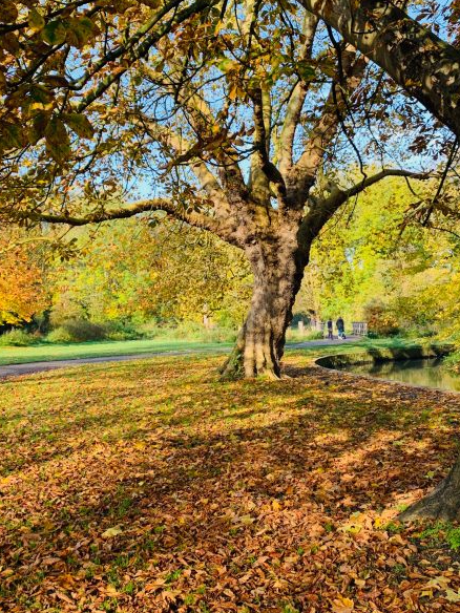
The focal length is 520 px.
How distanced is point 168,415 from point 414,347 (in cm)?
1833

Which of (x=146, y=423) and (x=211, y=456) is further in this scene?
(x=146, y=423)

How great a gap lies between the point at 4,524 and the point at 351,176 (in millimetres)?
15759

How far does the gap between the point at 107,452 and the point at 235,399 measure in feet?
12.8

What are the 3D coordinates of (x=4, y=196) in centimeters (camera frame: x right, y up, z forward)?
(-220, 107, 496)

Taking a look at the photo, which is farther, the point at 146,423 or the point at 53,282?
the point at 53,282

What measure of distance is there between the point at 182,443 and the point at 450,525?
13.0 ft

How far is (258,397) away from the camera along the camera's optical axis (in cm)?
1059

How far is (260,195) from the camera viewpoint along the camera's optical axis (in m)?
12.5

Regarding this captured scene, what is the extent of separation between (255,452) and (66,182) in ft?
14.5

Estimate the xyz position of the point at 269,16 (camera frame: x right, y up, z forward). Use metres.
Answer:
(0.32, 2.34, 4.07)

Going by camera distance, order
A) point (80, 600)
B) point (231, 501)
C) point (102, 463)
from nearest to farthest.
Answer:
point (80, 600) → point (231, 501) → point (102, 463)

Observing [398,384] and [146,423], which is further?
[398,384]

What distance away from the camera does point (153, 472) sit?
602 cm

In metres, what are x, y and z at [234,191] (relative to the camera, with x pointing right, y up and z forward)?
(0.11, 2.76, 12.28)

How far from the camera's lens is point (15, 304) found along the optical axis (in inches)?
993

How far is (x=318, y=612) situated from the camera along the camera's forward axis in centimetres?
329

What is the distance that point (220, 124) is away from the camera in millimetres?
5102

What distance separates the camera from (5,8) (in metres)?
2.09

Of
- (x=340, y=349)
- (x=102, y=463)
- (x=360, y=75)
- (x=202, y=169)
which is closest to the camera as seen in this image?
(x=102, y=463)

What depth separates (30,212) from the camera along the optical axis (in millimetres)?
6279

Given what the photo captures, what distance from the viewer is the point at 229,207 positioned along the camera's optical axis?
12.5 m

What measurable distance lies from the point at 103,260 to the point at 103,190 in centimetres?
497
